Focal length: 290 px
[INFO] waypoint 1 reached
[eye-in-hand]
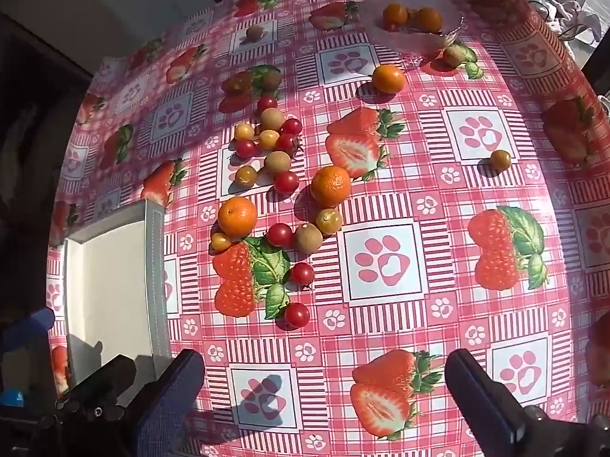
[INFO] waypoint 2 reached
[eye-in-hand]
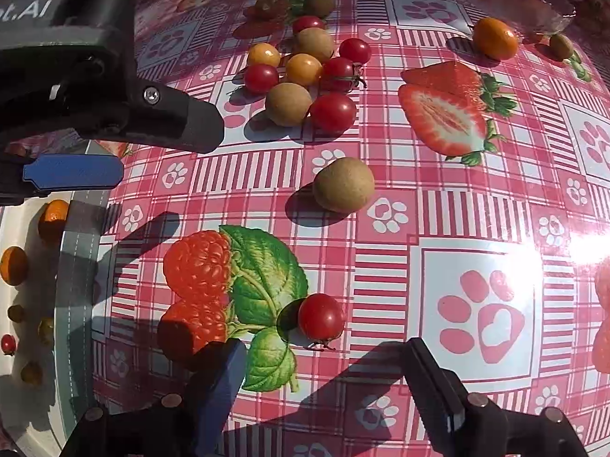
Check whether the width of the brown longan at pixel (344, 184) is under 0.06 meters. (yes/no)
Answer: yes
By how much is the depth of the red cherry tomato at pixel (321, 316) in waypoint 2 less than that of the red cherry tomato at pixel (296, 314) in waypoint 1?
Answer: 0.130 meters
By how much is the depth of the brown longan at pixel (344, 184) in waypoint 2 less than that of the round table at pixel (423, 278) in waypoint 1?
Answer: 0.129 meters
